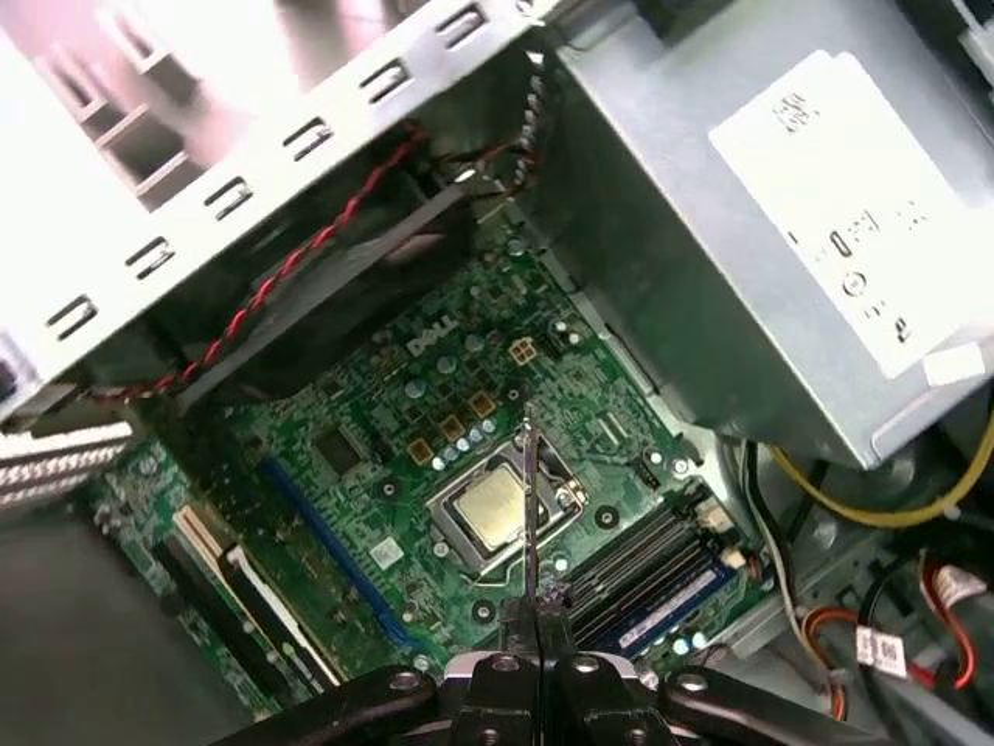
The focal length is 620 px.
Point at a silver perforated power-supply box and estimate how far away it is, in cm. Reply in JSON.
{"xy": [771, 224], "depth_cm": 15.6}
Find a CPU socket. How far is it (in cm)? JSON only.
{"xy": [477, 512], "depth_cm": 29.2}
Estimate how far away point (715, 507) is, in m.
0.287
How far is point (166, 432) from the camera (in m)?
0.230
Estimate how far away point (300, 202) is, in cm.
14.6
